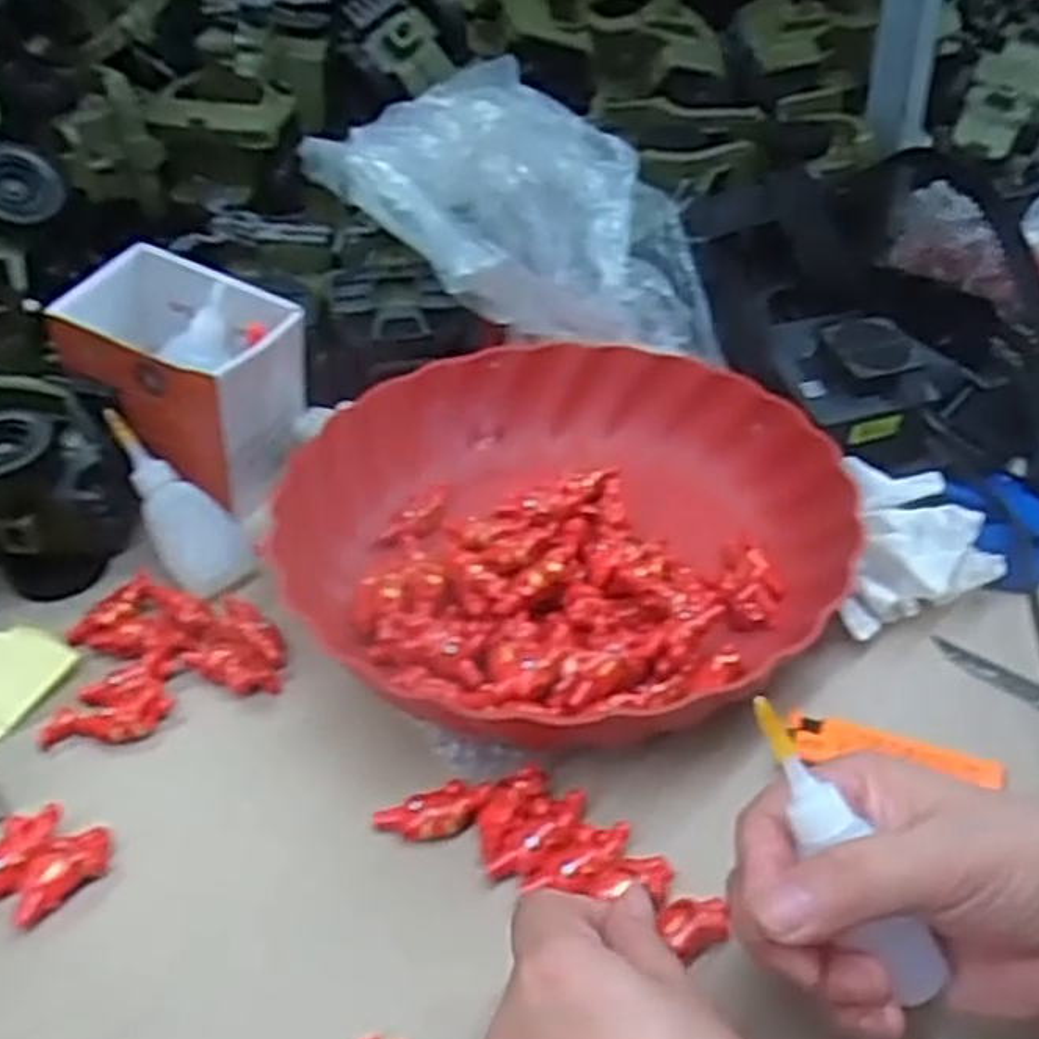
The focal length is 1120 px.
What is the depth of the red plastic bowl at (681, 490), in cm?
49.5
